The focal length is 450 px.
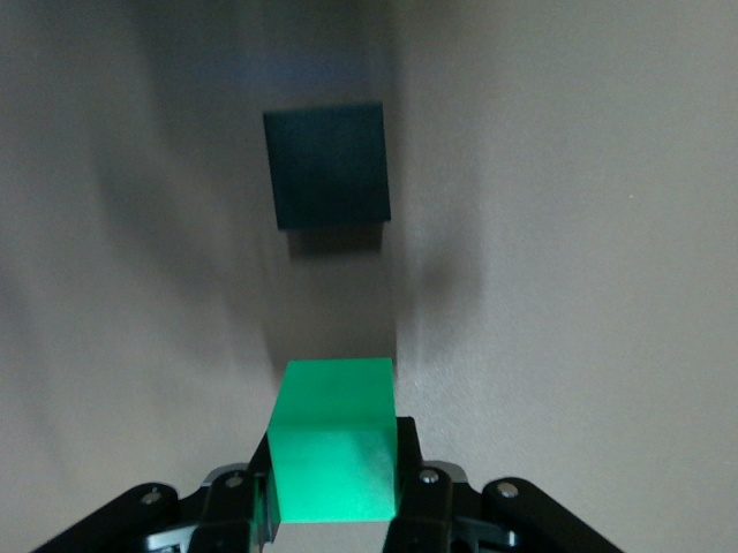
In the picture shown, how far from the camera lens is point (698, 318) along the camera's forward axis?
17.9 centimetres

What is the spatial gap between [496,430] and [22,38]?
0.762 feet

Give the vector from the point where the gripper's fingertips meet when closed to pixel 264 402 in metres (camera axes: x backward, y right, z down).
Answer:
(-0.023, -0.034, -0.007)

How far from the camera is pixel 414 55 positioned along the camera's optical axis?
0.156 metres

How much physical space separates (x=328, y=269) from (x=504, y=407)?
0.094 m

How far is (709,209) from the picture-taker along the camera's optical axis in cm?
16.9

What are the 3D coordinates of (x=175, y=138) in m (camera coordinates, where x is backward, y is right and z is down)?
(-0.162, -0.072, -0.051)

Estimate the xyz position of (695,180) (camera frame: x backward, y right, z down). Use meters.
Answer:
(-0.166, 0.122, -0.037)

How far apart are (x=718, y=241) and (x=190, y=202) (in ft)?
0.668

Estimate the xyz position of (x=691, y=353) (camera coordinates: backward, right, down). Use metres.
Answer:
(-0.182, 0.132, 0.031)

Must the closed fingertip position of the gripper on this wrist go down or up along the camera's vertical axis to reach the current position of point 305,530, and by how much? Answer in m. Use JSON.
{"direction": "down", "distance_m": 0.055}

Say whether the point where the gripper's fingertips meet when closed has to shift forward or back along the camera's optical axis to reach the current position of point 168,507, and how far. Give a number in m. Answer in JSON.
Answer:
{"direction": "back", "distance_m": 0.057}

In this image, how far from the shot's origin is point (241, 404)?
18.7 centimetres

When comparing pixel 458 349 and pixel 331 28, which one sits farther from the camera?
pixel 458 349

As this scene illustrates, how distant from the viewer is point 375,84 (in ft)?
0.518

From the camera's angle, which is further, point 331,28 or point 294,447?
point 331,28

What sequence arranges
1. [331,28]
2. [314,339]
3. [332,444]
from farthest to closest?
[314,339] > [331,28] > [332,444]

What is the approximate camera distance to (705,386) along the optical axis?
0.186m

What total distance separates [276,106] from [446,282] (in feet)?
0.299

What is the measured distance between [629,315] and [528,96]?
0.095 m

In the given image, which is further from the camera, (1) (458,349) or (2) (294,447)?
(1) (458,349)

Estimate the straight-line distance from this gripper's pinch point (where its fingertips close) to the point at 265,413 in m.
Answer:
0.042

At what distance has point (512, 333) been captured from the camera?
7.10 inches

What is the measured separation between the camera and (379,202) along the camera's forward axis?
14.3 cm

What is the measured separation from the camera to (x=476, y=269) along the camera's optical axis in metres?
0.174

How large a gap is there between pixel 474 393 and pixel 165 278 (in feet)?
0.438

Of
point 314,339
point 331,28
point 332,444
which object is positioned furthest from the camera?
point 314,339
